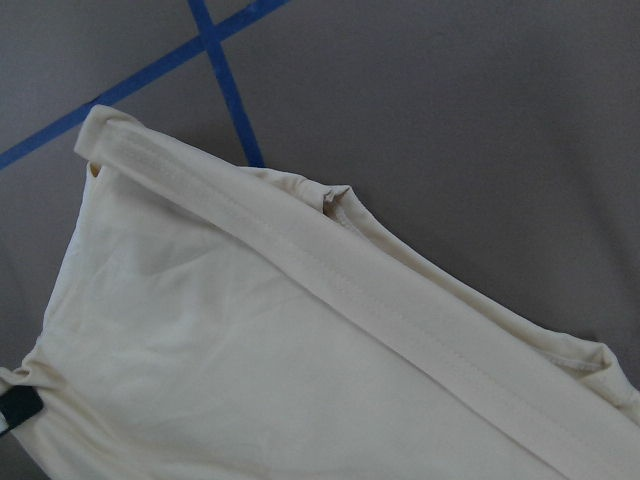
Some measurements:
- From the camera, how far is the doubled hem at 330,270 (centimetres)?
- Close to 24.7 centimetres.
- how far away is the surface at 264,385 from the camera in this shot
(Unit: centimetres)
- The surface at 264,385 sits about 26.8 centimetres away.
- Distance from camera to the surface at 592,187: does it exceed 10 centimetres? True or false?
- true
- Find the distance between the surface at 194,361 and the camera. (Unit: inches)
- Maybe 11.0 inches.
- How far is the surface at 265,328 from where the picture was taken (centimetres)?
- I'd say 26.9 centimetres.
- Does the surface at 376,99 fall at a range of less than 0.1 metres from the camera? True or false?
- false
